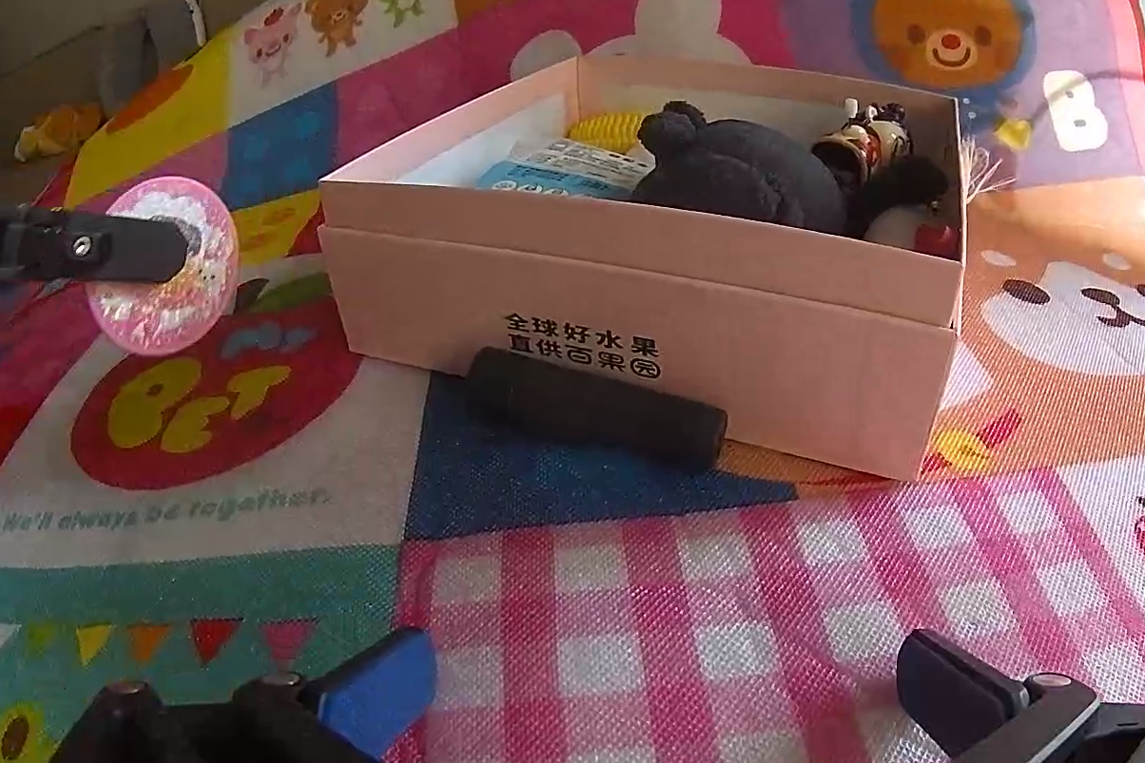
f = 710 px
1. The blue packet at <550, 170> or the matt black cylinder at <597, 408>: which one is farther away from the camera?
the blue packet
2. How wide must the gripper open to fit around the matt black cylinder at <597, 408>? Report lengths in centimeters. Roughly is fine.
roughly 2 centimeters
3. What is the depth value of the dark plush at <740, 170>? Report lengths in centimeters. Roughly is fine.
roughly 20 centimeters
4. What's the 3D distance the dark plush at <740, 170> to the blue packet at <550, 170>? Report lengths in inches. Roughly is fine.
roughly 3 inches
